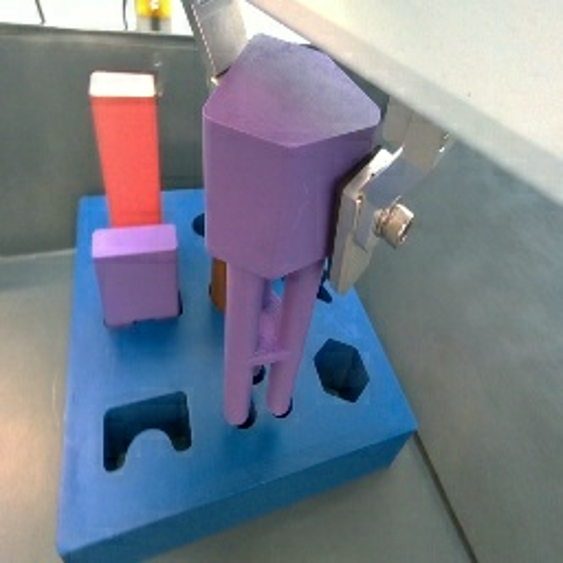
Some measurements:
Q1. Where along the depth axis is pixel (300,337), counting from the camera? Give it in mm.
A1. About 175 mm from the camera.

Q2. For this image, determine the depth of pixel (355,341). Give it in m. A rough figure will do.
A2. I'd estimate 0.28 m.

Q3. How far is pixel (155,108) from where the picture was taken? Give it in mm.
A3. 238 mm, roughly.

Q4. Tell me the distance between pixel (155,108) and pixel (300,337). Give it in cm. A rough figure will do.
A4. Roughly 16 cm in a straight line.

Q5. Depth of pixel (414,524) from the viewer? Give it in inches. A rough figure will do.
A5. Estimated at 10 in.

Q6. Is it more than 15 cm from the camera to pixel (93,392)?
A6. yep

